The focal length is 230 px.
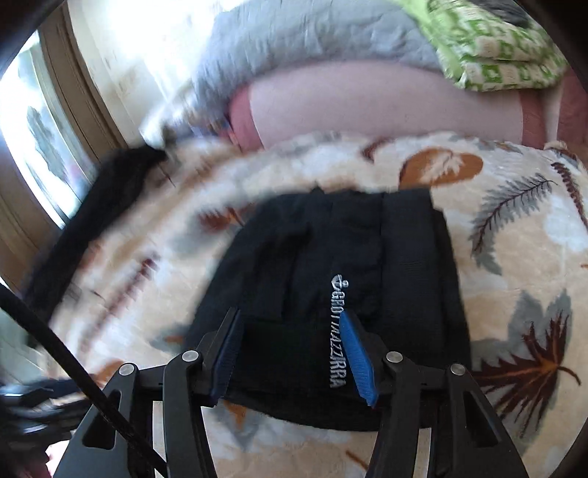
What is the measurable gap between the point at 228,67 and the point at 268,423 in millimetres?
621

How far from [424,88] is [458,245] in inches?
13.25

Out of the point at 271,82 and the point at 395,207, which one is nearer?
the point at 395,207

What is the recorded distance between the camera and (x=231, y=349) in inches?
3.60

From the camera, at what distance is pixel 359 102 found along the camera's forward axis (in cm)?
35.6

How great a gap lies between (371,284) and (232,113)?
0.56 m

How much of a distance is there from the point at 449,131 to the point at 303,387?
18.93 inches

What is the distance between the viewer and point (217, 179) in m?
0.43

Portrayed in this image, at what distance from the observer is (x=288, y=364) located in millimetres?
114

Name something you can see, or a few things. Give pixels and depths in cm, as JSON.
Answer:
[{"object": "black pants", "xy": [331, 294], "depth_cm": 13.2}]

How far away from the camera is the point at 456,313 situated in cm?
10.7

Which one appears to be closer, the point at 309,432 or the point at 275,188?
the point at 309,432

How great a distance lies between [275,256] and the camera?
0.534ft

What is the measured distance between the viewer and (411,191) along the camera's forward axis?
0.15 meters

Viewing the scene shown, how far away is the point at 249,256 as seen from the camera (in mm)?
166

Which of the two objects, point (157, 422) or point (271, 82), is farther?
point (271, 82)

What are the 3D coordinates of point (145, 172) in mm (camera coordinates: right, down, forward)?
(-469, -262, 587)

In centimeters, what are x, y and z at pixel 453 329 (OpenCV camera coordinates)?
(9.7, 4.5, 10.3)
